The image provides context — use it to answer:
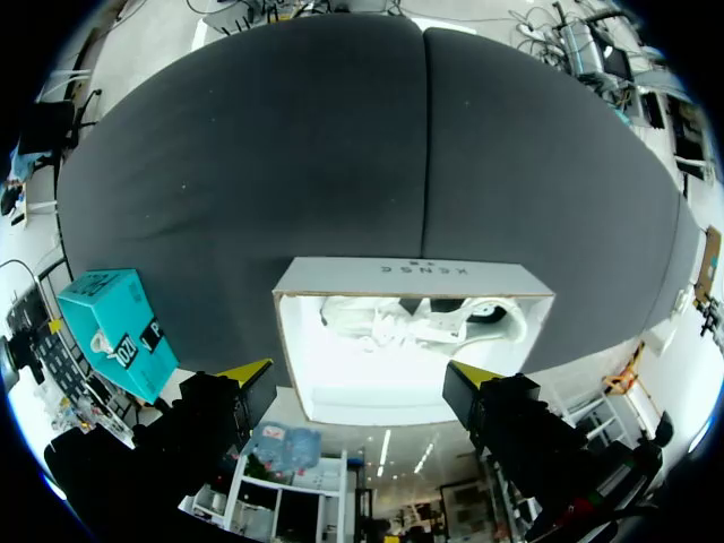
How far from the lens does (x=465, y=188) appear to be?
0.297 m

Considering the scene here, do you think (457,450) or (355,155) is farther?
(457,450)

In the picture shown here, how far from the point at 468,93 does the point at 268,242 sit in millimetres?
368

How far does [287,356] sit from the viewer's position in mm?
302

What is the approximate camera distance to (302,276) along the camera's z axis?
29.3 cm

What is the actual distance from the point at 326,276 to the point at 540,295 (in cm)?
28.8

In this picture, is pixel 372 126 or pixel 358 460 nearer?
pixel 372 126

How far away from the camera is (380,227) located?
327 millimetres

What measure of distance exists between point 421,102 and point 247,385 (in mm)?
346

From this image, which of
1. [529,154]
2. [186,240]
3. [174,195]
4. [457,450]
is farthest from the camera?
[457,450]

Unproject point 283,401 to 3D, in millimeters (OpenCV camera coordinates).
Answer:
(-675, 1052, 1769)

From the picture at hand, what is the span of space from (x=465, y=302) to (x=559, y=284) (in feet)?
0.952

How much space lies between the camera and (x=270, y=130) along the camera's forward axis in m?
0.264

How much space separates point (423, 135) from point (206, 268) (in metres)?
0.403

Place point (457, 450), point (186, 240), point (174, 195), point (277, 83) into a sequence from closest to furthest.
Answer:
point (277, 83), point (174, 195), point (186, 240), point (457, 450)

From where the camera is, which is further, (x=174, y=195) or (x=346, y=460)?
(x=346, y=460)

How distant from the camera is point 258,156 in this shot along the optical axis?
0.917ft

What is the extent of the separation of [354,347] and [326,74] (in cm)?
43.9

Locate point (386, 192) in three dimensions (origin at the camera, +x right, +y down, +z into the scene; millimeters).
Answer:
(32, -114, 305)

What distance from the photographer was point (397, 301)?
0.281m

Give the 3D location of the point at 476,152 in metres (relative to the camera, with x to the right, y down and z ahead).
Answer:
(0.160, -0.176, 0.273)

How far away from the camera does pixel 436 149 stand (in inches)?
10.87

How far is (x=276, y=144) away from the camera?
0.895 feet
